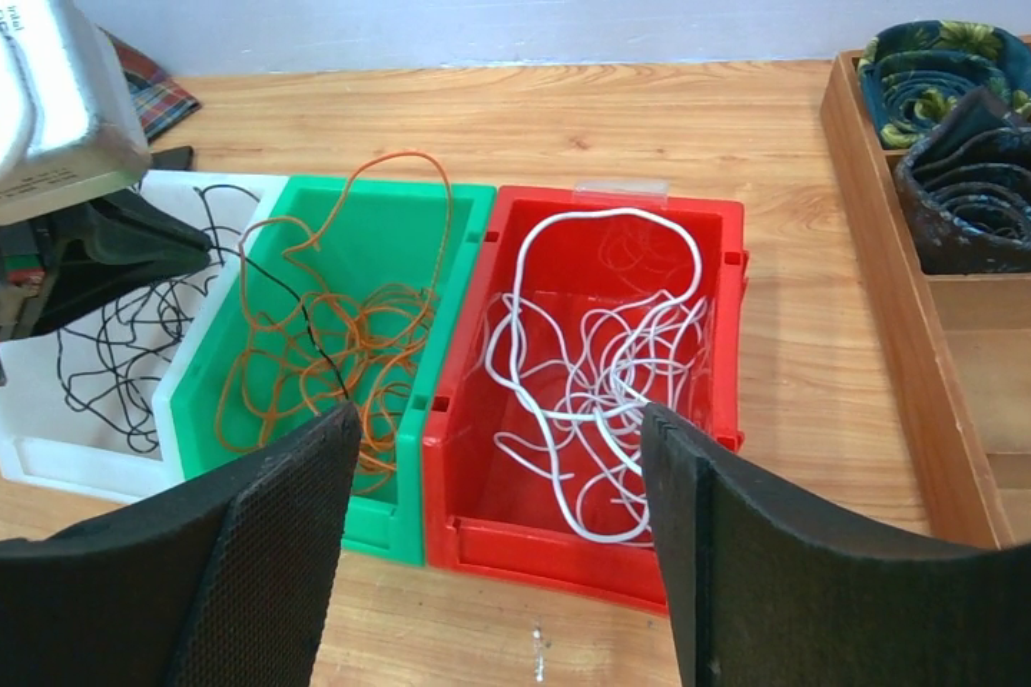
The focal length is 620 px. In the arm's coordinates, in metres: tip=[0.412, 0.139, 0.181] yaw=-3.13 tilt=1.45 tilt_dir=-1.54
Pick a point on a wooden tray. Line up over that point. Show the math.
Wooden tray: pixel (1010, 347)
Spot straight below the gripper: (555, 551)
Error right in the picture ≈ 0.228 m
Error up in the picture ≈ 0.102 m
Picture right, in the arm's axes = (cos(yaw), sin(yaw)) = (cos(-3.13), sin(-3.13)) = (-1.000, -0.012)
Picture up, in the arm's axes = (-sin(yaw), cos(yaw)) = (0.012, -1.000)
Move = error right * picture right + error up * picture up = 0.228 * (-1.000, -0.012) + 0.102 * (0.012, -1.000) = (-0.227, -0.105) m
New position = tip + move = (0.412, 0.139) + (-0.227, -0.105) = (0.185, 0.034) m
Length of the move = sqrt((-0.227)^2 + (-0.105)^2) = 0.250 m
Lined up before moving (within 0.02 m)? 0.250 >= 0.02, so no
